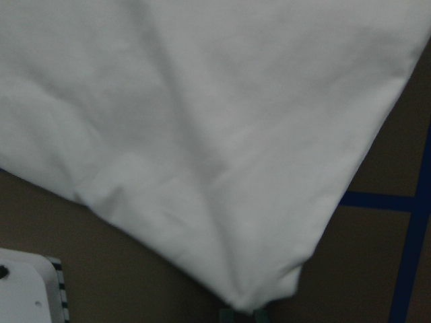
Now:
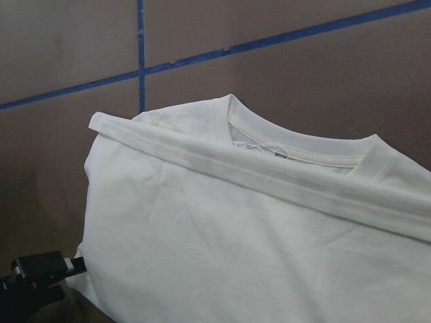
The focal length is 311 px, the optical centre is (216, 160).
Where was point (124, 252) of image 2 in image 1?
out of view
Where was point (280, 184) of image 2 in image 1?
out of view
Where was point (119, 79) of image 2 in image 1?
out of view
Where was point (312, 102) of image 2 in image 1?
out of view
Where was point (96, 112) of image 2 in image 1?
out of view
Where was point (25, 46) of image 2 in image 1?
out of view
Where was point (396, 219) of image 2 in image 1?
out of view
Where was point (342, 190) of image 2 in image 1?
out of view
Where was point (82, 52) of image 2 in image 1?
out of view
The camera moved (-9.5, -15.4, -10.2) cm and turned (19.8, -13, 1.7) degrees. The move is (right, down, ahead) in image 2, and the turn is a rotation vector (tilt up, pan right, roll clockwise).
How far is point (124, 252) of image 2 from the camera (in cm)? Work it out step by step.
In image 1: out of view, so can't triangulate
Depth ≈ 41.6 cm
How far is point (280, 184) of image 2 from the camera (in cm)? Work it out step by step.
In image 1: out of view, so can't triangulate
Depth ≈ 34.1 cm
